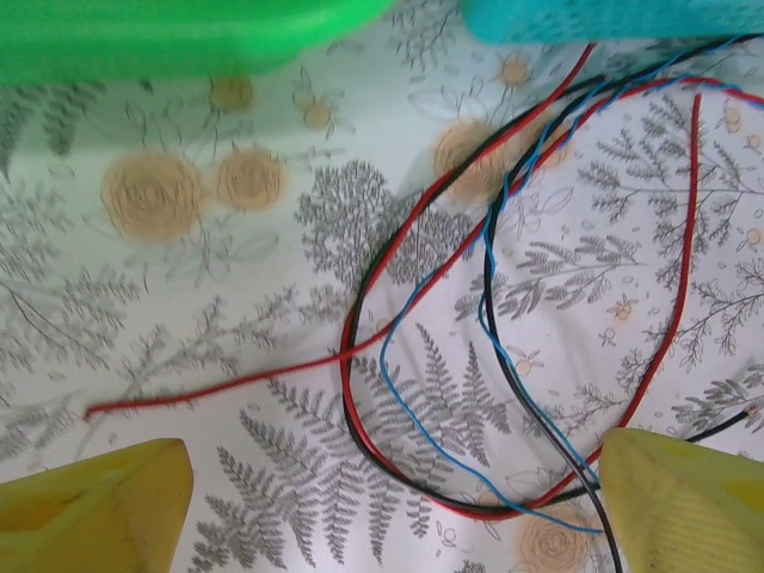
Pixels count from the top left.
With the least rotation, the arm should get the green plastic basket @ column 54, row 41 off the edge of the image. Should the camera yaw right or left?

right

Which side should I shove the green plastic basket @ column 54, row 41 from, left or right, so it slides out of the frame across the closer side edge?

right

